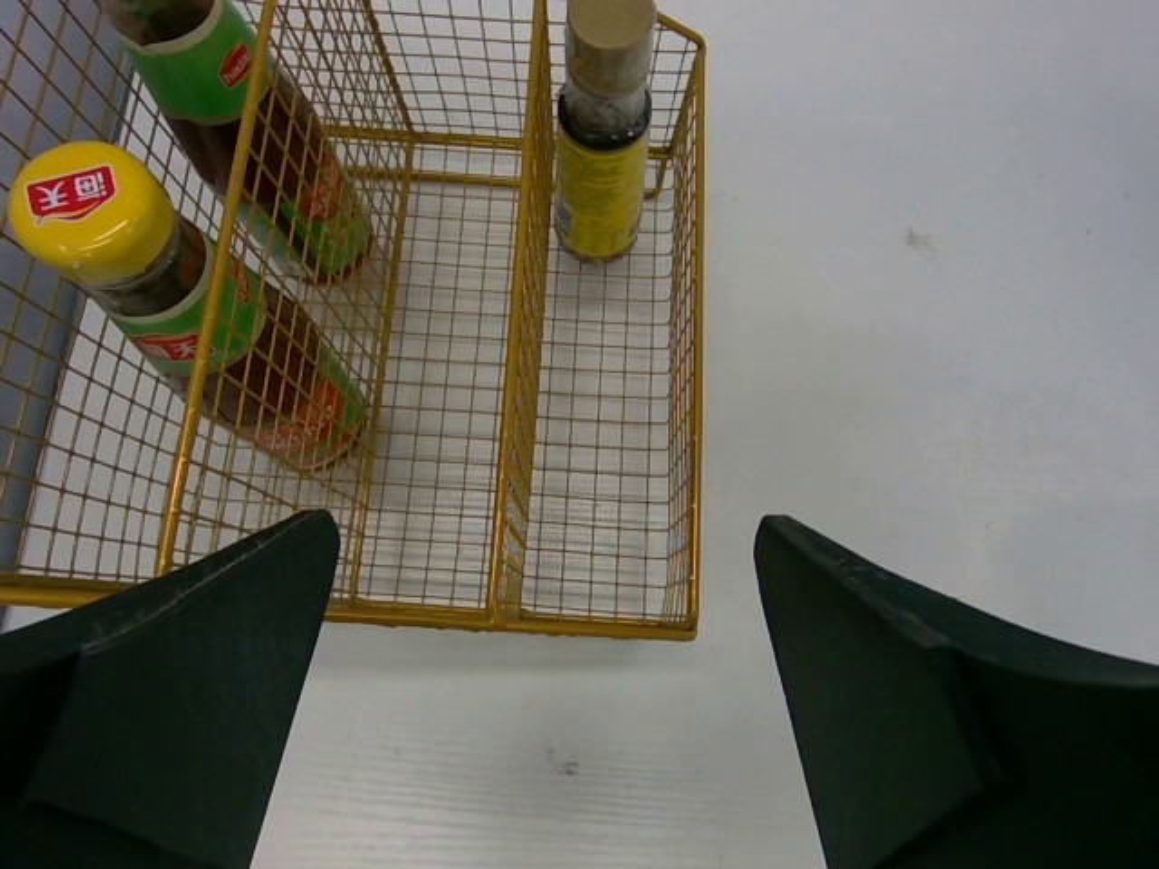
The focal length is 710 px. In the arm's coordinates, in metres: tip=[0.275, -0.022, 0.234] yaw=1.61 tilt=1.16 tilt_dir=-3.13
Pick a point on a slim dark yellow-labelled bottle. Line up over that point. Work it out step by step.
Slim dark yellow-labelled bottle: pixel (602, 154)
Going straight down, the gripper lands at: (540, 596)
Gap right in the picture ≈ 0.020 m
Gap up in the picture ≈ 0.158 m
Picture right, in the arm's axes = (cos(yaw), sin(yaw)) = (cos(1.61), sin(1.61)) = (-0.039, 0.999)
Picture up, in the arm's axes = (-sin(yaw), cos(yaw)) = (-0.999, -0.039)
Move = gap right × picture right + gap up × picture up = 0.020 × (-0.039, 0.999) + 0.158 × (-0.999, -0.039) = (-0.159, 0.014) m
New position = tip + move = (0.275, -0.022) + (-0.159, 0.014) = (0.116, -0.008) m
Length of the move = √((-0.159)² + 0.014²) = 0.160 m
Lined up to begin with (within 0.02 m)? 0.160 ≥ 0.02, so no
